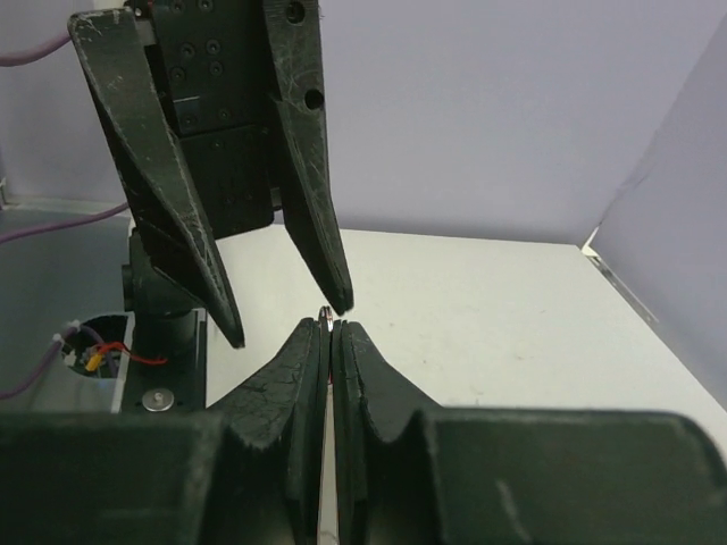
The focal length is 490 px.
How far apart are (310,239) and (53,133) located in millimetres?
638

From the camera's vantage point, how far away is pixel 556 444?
3.2cm

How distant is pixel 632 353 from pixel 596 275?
200 mm

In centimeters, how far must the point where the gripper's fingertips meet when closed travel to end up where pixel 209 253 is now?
5.0

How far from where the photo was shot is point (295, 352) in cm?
11.3

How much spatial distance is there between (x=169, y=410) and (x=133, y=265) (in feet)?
0.496

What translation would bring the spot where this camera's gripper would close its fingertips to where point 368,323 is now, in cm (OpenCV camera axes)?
(1.6, 5.0, 51.5)

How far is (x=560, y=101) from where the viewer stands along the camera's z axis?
790 millimetres

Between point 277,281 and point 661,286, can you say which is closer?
point 277,281

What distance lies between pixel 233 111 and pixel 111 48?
5.1 centimetres

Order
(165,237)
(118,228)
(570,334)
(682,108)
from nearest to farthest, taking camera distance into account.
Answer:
(165,237), (118,228), (570,334), (682,108)

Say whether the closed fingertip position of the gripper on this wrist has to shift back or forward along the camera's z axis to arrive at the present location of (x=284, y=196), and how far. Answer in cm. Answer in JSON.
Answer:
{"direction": "forward", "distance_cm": 5.6}

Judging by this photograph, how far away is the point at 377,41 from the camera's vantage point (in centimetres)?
66.4

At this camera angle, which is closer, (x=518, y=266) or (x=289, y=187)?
(x=289, y=187)

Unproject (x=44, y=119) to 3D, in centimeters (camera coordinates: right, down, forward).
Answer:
(-42.5, -20.4, 63.1)

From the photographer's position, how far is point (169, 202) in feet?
0.535

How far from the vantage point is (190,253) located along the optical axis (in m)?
0.165

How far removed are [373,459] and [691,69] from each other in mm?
974

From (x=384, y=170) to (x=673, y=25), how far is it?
1.560ft

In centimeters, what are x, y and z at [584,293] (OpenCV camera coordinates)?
(37.7, 3.6, 86.1)

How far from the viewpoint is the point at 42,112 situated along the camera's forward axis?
24.60 inches

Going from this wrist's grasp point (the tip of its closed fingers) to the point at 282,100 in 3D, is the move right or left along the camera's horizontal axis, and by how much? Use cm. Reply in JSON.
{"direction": "left", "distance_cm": 2.0}

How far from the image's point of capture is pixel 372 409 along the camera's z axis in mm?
80

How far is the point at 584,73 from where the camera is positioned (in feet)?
2.513

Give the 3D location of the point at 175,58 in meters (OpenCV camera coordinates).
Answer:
(-0.070, -0.080, 0.179)

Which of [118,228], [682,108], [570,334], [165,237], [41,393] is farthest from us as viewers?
[682,108]

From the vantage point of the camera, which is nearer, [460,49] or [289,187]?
[289,187]
